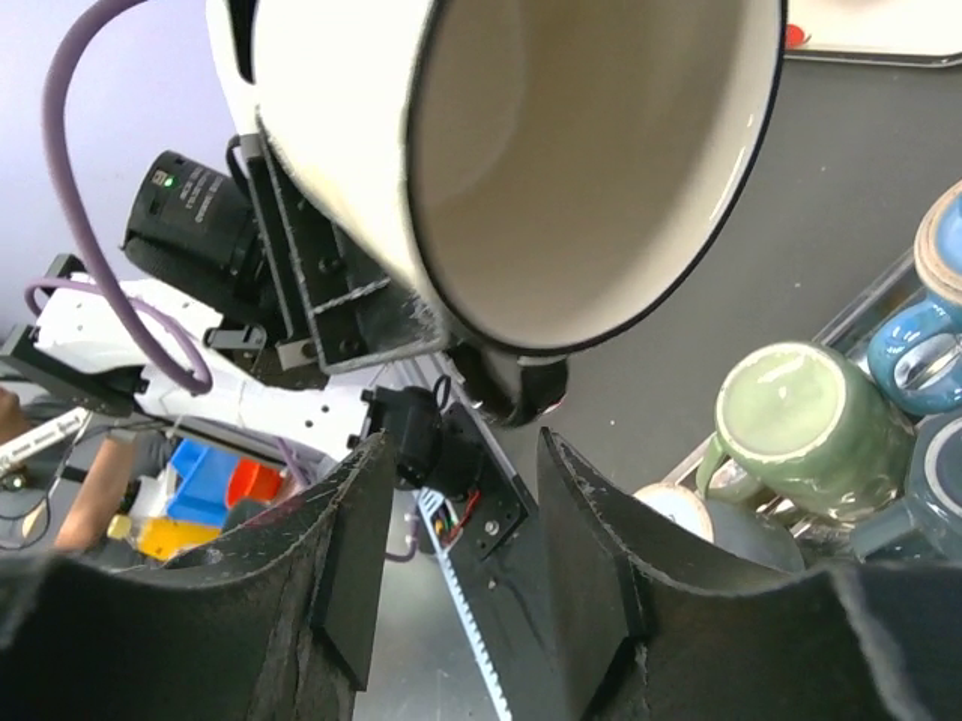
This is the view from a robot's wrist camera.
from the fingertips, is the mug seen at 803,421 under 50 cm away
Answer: Yes.
